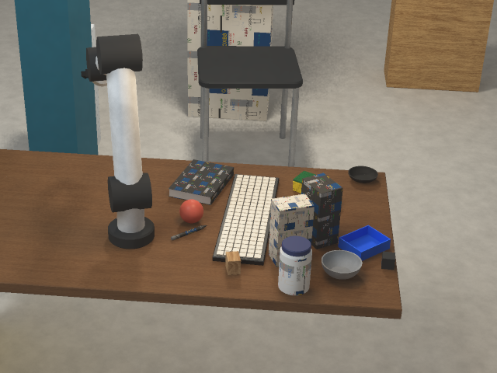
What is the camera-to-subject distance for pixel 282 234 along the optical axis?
7.377ft

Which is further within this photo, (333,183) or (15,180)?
(15,180)

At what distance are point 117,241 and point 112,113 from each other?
32.9cm

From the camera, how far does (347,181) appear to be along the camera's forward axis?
8.809 feet

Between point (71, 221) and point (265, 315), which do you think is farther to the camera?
point (265, 315)

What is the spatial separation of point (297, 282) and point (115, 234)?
0.50 metres

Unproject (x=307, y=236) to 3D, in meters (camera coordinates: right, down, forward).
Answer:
(0.145, 0.124, 2.278)

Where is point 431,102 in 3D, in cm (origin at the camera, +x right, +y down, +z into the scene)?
(96.1, -44.3, 482.7)

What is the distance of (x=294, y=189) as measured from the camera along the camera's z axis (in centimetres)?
262.0

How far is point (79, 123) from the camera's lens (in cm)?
340.3

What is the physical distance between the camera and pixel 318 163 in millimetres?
4198

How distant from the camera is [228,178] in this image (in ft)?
8.71

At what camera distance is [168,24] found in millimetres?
5722

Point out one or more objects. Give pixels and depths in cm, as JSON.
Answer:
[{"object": "ball", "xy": [191, 210], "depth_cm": 242.0}, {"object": "block", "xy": [388, 260], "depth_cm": 228.7}]

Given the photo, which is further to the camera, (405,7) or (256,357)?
(405,7)

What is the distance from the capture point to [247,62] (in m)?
4.01

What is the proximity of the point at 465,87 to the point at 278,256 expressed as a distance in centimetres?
296.7

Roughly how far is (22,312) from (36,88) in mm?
796
